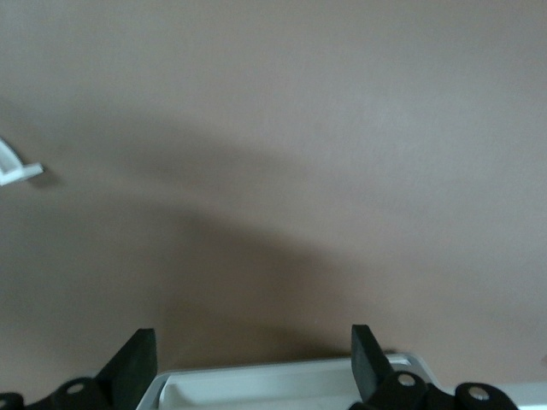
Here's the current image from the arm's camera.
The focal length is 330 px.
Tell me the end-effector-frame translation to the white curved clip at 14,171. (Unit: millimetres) Go 226 millimetres left, 84 millimetres up and 139 millimetres forward.
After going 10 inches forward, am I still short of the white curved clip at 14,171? nope
